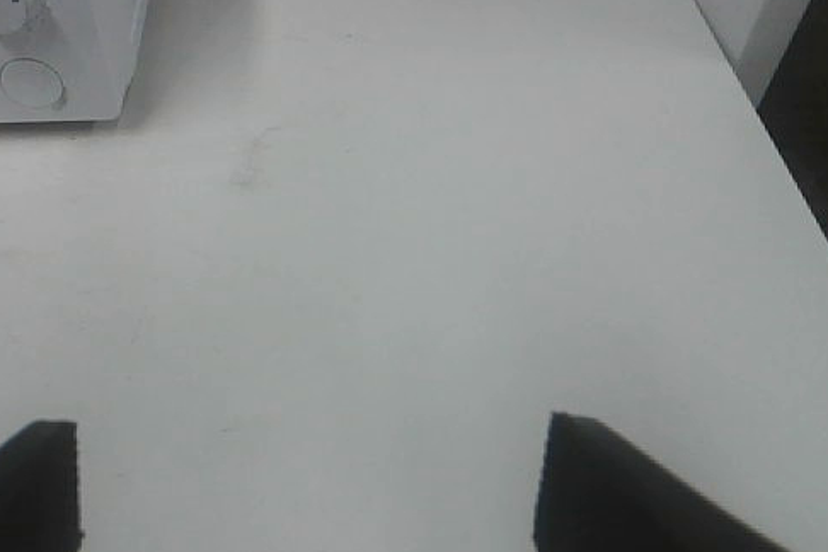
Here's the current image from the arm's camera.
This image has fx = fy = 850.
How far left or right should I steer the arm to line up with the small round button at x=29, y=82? Left by 15.3 cm
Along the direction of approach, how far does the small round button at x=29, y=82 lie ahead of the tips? About 39.9 cm
